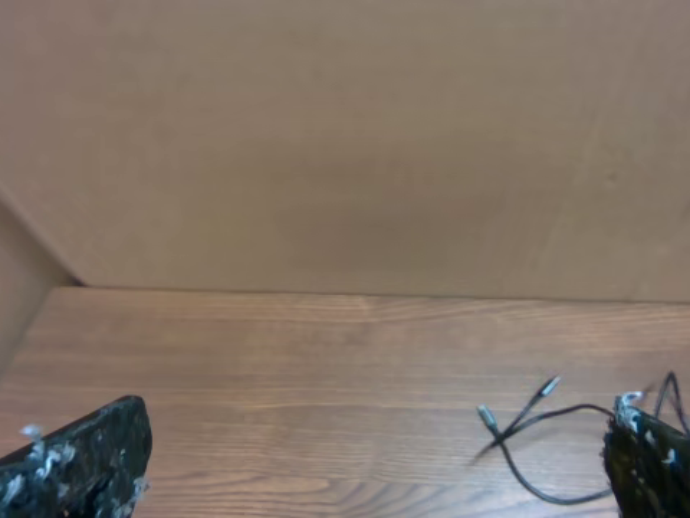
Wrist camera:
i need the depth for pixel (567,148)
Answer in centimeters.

45.3 cm

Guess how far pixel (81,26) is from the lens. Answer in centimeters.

42.6 cm

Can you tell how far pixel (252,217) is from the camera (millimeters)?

595 mm

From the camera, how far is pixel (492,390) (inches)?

23.0 in

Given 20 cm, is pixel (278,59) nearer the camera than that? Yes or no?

No

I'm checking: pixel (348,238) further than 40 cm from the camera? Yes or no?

Yes

